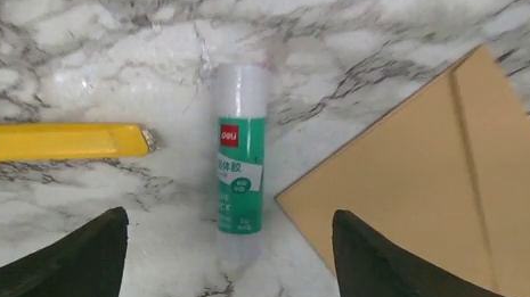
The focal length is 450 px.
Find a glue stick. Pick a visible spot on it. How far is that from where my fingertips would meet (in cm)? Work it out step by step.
Where the fingertips would meet: pixel (229, 220), depth ≈ 14.9 cm
Glue stick: pixel (242, 83), depth ≈ 17.8 cm
Ahead = object depth - fingertip depth = 17.8 - 14.9 = 2.9 cm
Right of the fingertips ≈ 0.4 cm
Down from the fingertips ≈ -5.1 cm
Distance = √(ahead² + right² + down²) = √(2.9² + 0.4² + (-5.1)²) = 5.9 cm
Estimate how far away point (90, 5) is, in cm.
18.3
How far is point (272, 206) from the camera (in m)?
0.201
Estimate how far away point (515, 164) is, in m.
0.197
